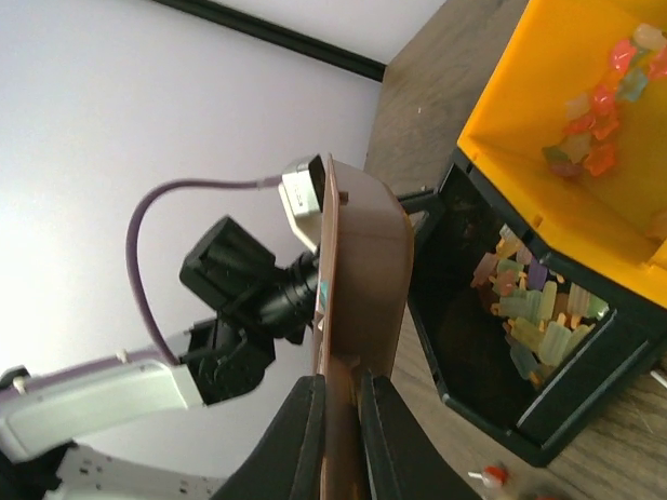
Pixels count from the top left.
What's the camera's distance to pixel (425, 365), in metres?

0.440

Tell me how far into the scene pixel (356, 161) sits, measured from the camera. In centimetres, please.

88.3

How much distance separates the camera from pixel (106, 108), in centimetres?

75.3

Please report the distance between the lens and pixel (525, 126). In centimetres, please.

29.8

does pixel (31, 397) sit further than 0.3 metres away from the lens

Yes

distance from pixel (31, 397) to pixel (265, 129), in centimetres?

60.4

